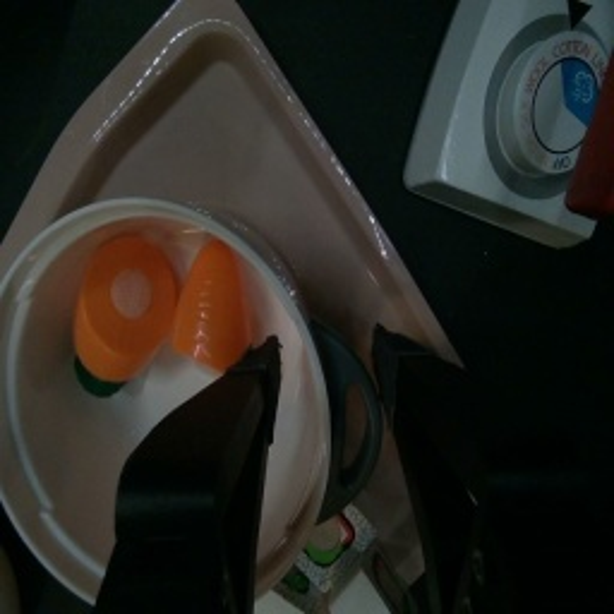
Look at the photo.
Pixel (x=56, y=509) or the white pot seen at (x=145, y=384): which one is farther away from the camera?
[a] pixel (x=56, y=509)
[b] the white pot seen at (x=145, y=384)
[b] the white pot seen at (x=145, y=384)
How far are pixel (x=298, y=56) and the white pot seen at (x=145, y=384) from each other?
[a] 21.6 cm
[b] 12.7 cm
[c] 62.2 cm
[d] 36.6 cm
[b] 12.7 cm
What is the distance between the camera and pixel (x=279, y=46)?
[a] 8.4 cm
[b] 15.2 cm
[b] 15.2 cm
